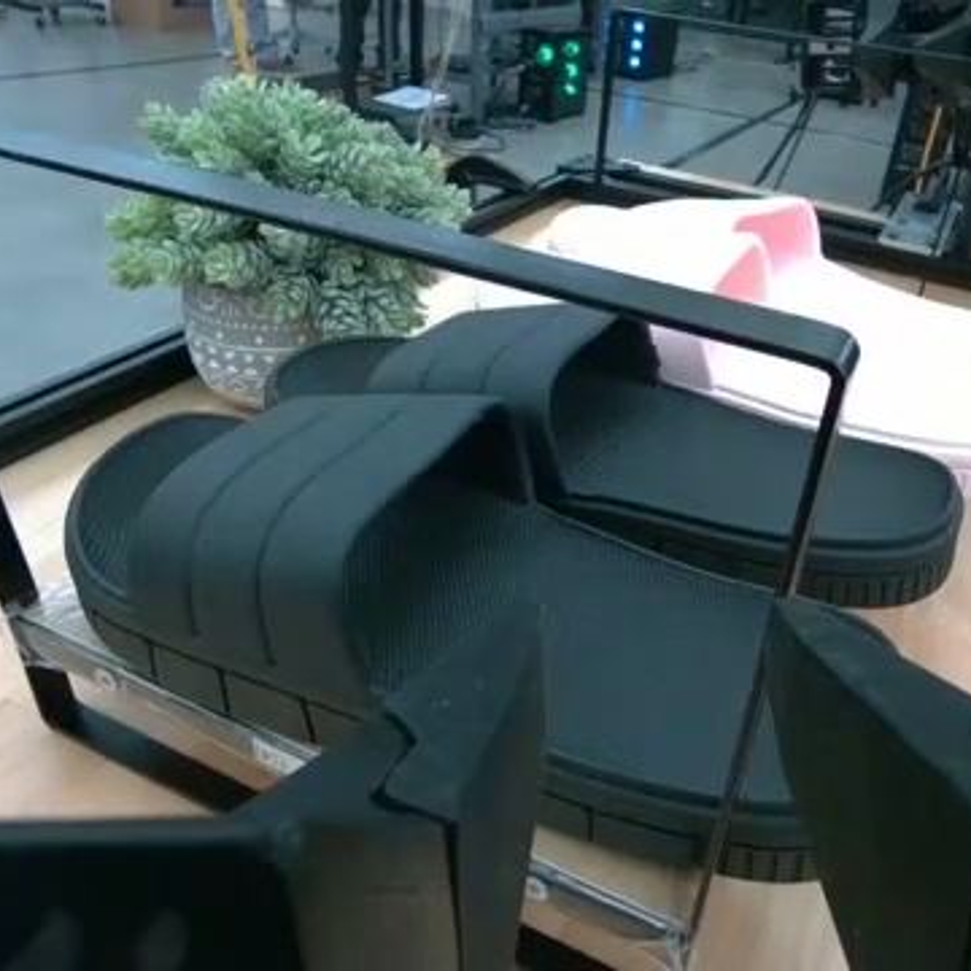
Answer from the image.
The black slides at (524, 513) lies ahead of the gripper tips, along the gripper axis, by 13.6 centimetres.
In the photo, the black slides at (524, 513) is found to the left of the gripper.
